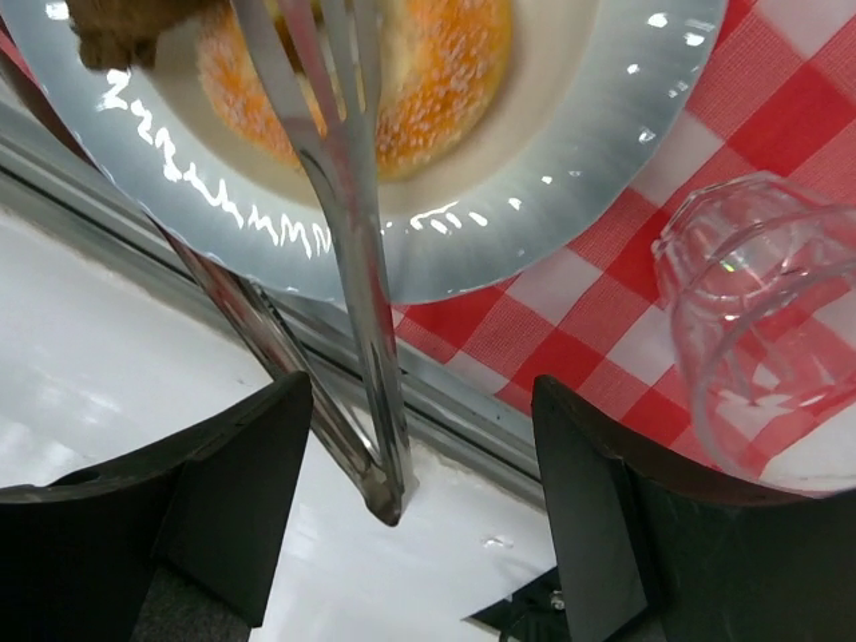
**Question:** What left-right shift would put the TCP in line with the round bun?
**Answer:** 0.3in right

